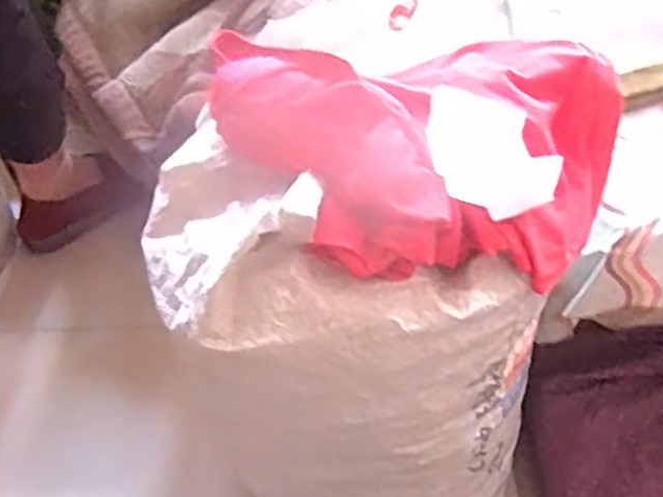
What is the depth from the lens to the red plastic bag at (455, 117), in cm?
59.1
